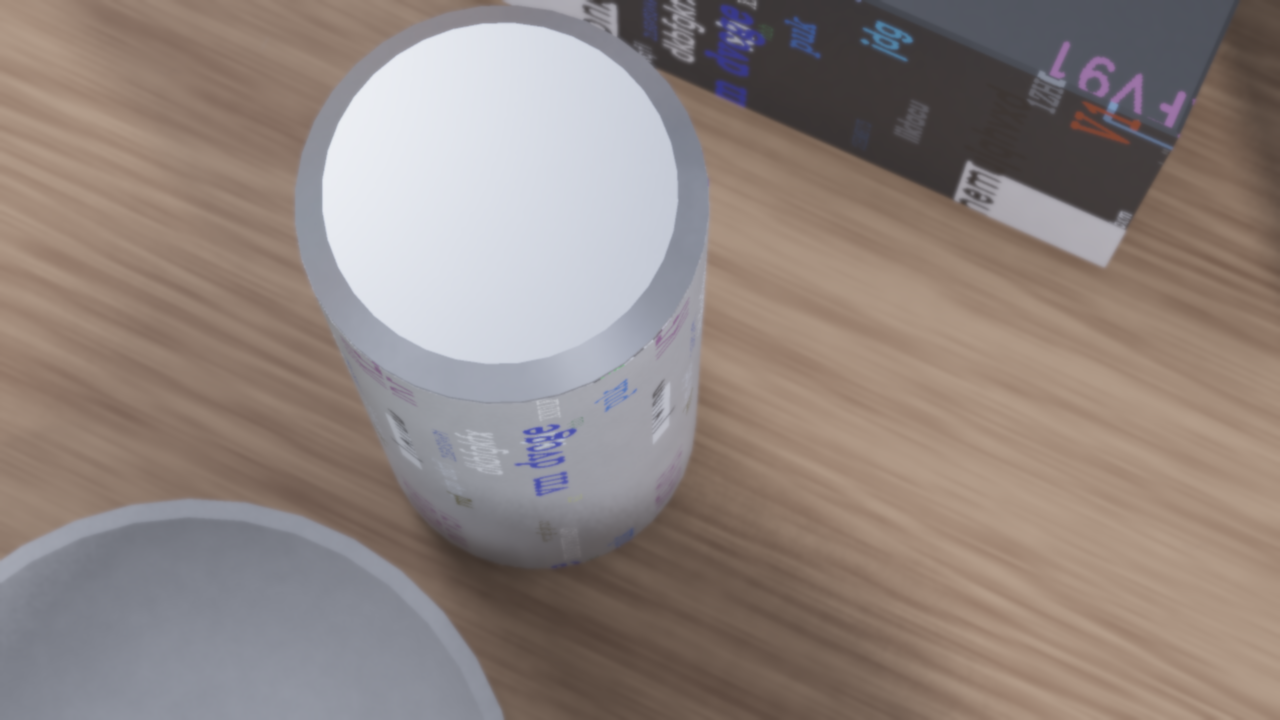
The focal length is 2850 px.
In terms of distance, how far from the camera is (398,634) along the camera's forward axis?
0.464m

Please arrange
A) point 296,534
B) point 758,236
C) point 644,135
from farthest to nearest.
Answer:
1. point 758,236
2. point 296,534
3. point 644,135

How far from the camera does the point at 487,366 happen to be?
0.355 meters

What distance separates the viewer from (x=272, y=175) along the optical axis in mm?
501

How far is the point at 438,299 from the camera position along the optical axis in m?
0.357

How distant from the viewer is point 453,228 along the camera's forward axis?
0.359 meters

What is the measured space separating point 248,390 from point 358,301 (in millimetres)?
139

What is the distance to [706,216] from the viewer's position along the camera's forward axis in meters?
0.363

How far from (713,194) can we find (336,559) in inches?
3.75

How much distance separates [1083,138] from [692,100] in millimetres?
86

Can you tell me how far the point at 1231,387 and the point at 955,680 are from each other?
0.231 ft

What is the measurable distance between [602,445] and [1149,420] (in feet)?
0.431

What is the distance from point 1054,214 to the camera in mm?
482

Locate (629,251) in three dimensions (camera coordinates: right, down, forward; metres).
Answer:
(-0.001, -0.014, 0.358)

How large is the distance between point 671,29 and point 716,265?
43 mm

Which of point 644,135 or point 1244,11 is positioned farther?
point 1244,11

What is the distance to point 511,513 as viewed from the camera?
1.415ft

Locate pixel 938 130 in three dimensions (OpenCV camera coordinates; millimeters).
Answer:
(49, -38, 469)

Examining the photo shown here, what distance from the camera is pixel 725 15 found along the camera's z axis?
18.27 inches

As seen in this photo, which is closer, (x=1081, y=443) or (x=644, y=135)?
(x=644, y=135)

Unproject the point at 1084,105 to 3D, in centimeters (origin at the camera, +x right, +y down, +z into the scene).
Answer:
(6.7, -3.8, 43.1)

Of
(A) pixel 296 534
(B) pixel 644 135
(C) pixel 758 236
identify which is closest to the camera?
(B) pixel 644 135
